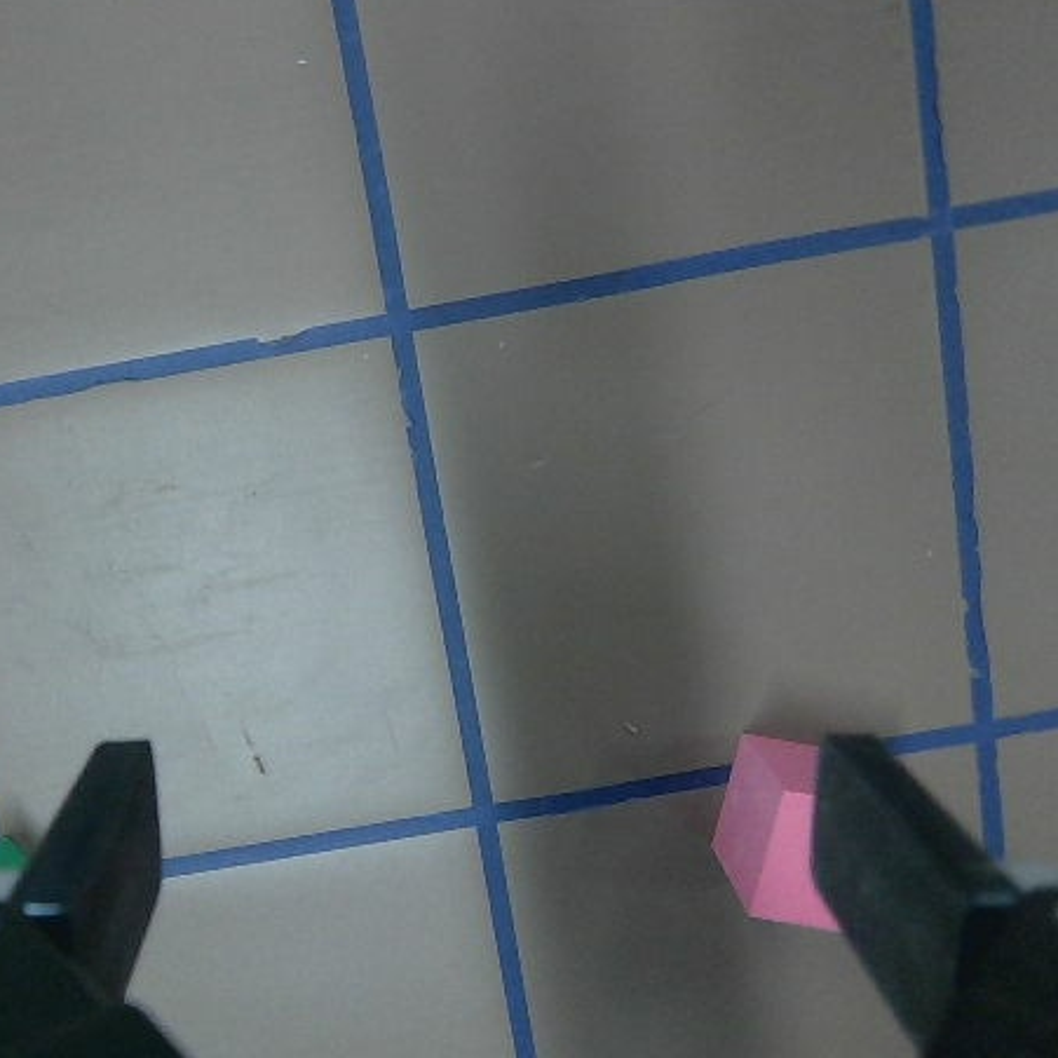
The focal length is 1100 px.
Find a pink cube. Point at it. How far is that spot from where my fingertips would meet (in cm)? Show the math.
Where the fingertips would meet: pixel (485, 758), depth ≈ 15.9 cm
Pink cube: pixel (765, 829), depth ≈ 46.2 cm
Forward = object depth − fingertip depth = 46.2 − 15.9 = 30.3 cm
Right of the fingertips ≈ 14.0 cm
Down from the fingertips ≈ 10.4 cm
Straight-line distance = √(forward² + right² + down²) = √(30.3² + 14.0² + 10.4²) = 35.0 cm
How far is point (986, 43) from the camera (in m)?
0.456
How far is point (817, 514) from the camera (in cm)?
49.4
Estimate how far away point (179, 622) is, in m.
0.505
